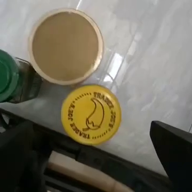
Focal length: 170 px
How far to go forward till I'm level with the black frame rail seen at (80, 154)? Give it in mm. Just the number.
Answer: 92
